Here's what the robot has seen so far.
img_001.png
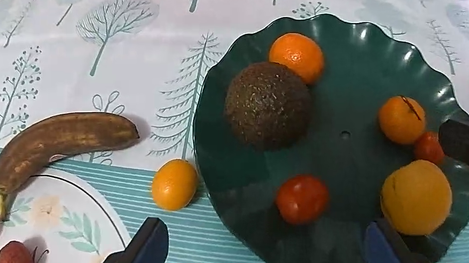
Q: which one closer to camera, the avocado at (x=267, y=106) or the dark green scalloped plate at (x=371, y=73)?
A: the avocado
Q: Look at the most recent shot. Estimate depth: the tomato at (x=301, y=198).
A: 195 mm
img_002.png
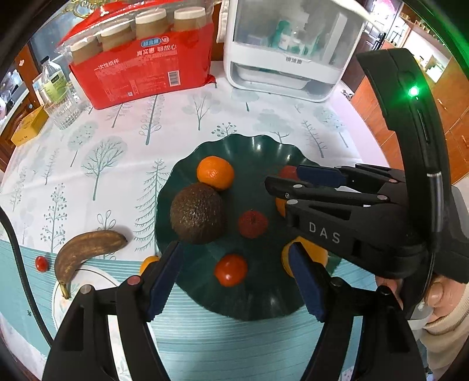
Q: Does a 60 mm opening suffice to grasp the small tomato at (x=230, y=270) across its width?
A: yes
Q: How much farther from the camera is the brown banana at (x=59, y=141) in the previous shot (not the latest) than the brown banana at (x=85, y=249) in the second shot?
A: 41 mm
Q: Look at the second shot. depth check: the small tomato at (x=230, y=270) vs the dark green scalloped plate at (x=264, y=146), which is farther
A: the dark green scalloped plate
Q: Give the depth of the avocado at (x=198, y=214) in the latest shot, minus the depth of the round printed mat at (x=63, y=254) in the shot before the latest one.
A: -26 mm
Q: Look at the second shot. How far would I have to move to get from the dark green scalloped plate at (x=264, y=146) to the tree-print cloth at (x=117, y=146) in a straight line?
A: 244 mm
